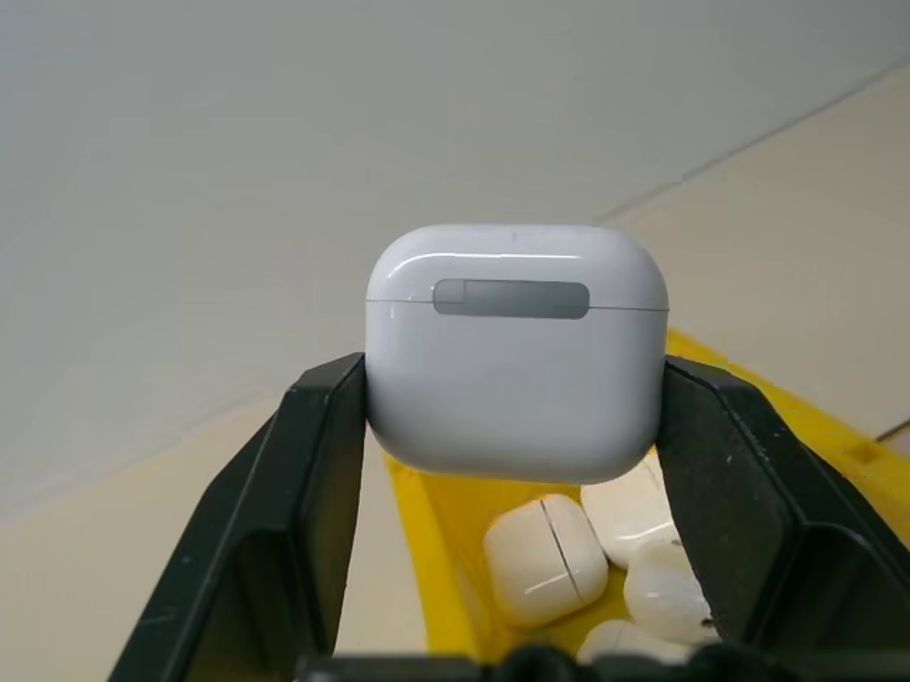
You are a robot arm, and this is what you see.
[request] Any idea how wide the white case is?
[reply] 4.8 cm.
